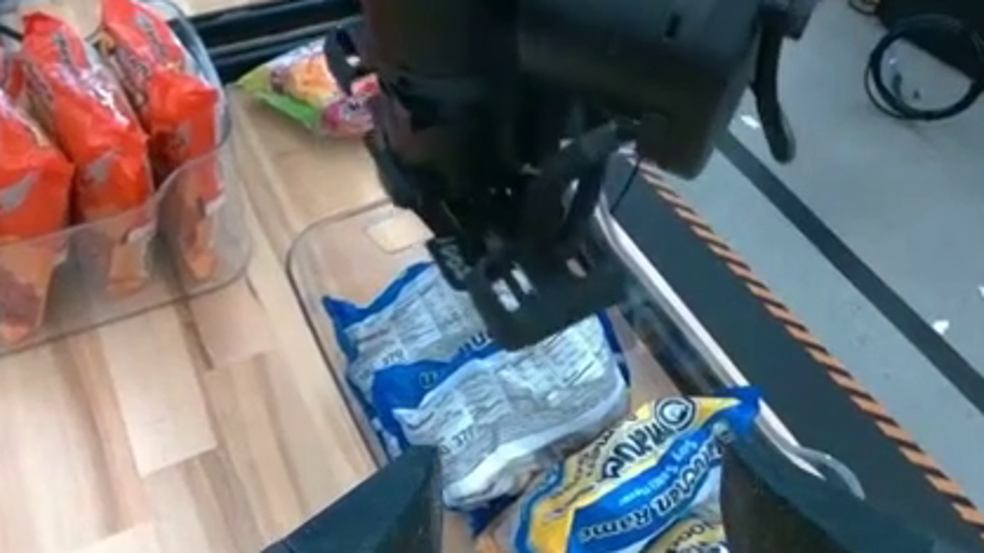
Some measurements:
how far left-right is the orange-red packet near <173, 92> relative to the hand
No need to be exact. Left by 21 cm.
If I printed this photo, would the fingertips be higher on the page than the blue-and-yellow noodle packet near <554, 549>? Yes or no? Yes.
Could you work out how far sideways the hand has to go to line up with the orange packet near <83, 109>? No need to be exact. Left by 25 cm.
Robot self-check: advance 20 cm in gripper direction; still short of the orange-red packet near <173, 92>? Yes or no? Yes.
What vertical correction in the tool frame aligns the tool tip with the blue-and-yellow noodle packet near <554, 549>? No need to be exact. Down by 14 cm.
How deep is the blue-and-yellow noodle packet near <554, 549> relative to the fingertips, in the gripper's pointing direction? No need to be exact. 17 cm.
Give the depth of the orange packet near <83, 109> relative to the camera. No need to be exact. 41 cm.
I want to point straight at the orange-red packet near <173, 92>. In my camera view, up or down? Up.
